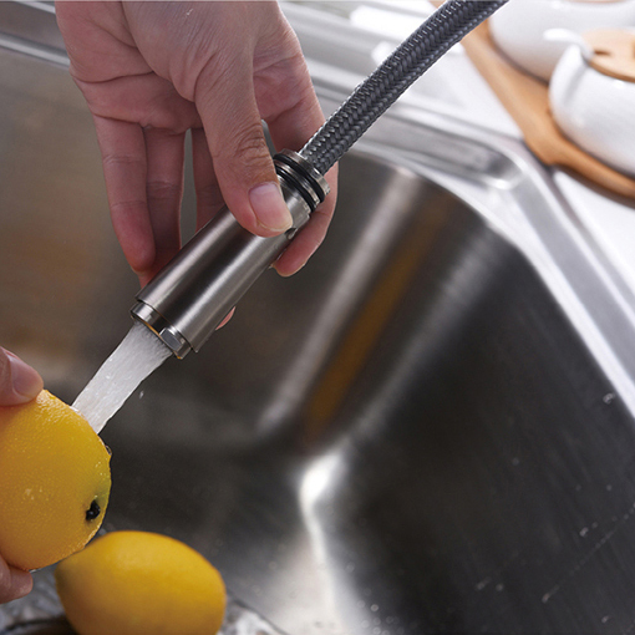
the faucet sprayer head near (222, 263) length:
8.8 centimeters
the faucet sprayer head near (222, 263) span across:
2.9 centimeters
